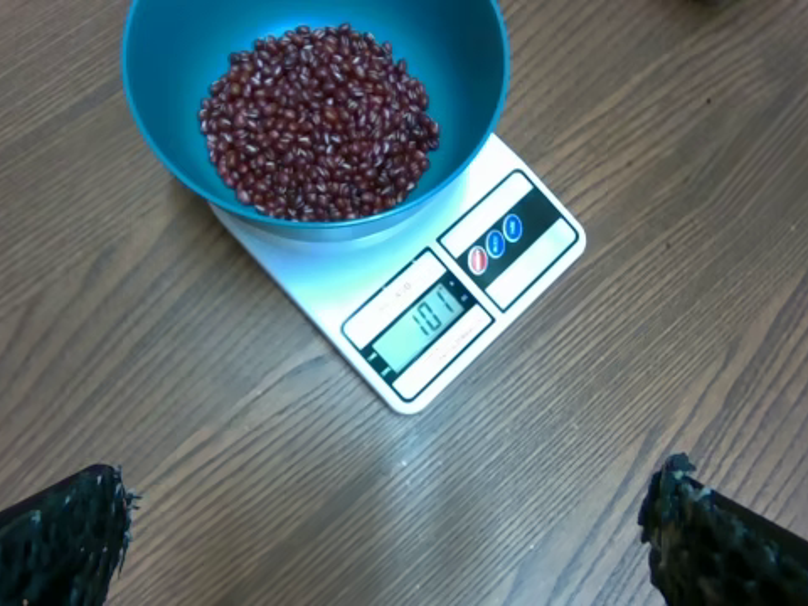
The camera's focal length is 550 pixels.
How close are the fingertips to the blue bowl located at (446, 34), distance-wise? Roughly is fine. -> 26 centimeters
is the scale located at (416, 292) more right than the gripper fingers
(Y/N) -> Y
Teleop check — nudging the hand 8 centimeters forward, would it still be short of the scale? (Y/N) -> Y
